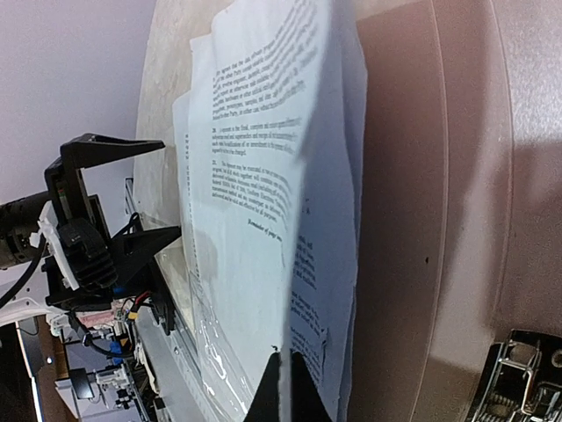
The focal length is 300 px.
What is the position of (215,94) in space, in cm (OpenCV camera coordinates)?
(-4.3, -7.4, 17.9)

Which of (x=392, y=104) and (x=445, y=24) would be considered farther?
(x=392, y=104)

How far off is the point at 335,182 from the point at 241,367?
6.59 inches

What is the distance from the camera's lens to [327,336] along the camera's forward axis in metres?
0.109

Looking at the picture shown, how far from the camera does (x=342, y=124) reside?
9.9 centimetres

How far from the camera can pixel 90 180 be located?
1.627 feet

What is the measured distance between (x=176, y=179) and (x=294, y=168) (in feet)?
0.615

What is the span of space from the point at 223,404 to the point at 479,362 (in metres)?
0.262

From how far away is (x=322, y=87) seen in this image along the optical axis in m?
0.102

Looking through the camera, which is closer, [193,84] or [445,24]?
[445,24]

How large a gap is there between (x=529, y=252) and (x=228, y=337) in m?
0.201

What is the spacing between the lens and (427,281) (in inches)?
3.58

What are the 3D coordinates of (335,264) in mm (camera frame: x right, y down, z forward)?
(19, 19, 105)

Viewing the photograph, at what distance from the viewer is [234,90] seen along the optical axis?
0.516 ft

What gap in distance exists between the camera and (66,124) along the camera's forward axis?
1.289ft

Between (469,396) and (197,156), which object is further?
(197,156)

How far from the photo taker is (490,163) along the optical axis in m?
0.071
